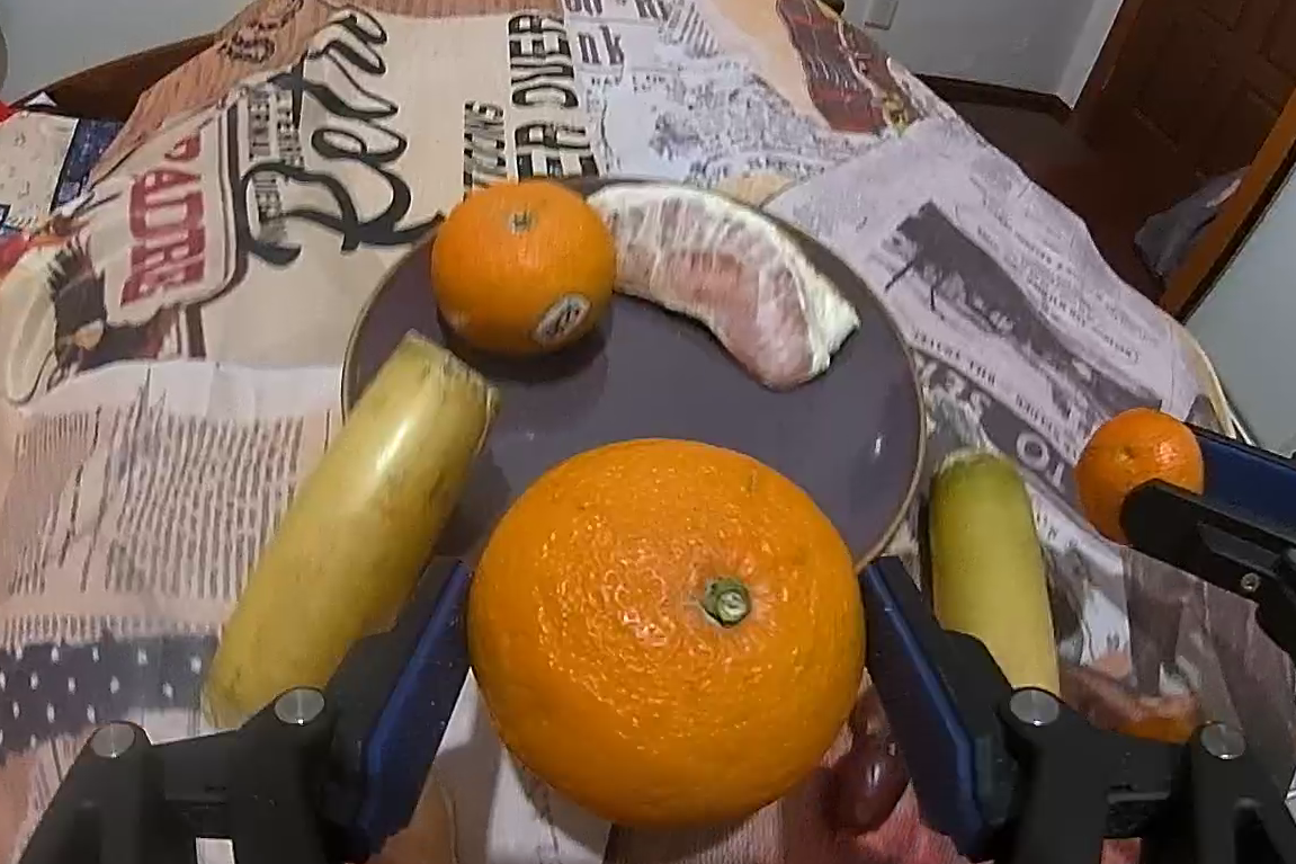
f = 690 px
For the smaller stickered orange at x=524, y=265 and the small orange mandarin at x=1137, y=471, which is farther from the camera? Answer in a sentence. Measured from the camera, the farther of the smaller stickered orange at x=524, y=265 and the small orange mandarin at x=1137, y=471 is the smaller stickered orange.
Find the depth of the newspaper-print tablecloth at x=107, y=454. [centimeters] Answer in a sentence. The depth of the newspaper-print tablecloth at x=107, y=454 is 16.8 centimeters.
Distance from the newspaper-print tablecloth at x=107, y=454 to the small orange mandarin at x=1137, y=471 in centimeters? Answer in a sentence. The straight-line distance between the small orange mandarin at x=1137, y=471 and the newspaper-print tablecloth at x=107, y=454 is 29.9 centimeters.
How far do you reckon the peeled pale pomelo wedge at x=738, y=296 is from the round dark purple plate at x=783, y=443 in centimeters? Answer in a sentence. As the crow flies, the peeled pale pomelo wedge at x=738, y=296 to the round dark purple plate at x=783, y=443 is 5.7 centimeters.
how long is the peeled pale pomelo wedge at x=738, y=296
[centimeters] Answer in a sentence. The estimate for the length of the peeled pale pomelo wedge at x=738, y=296 is 11.2 centimeters.
Set the gripper width for the peeled pale pomelo wedge at x=738, y=296: how wide is it in centimeters? Answer in a sentence. The true width of the peeled pale pomelo wedge at x=738, y=296 is 4.9 centimeters.
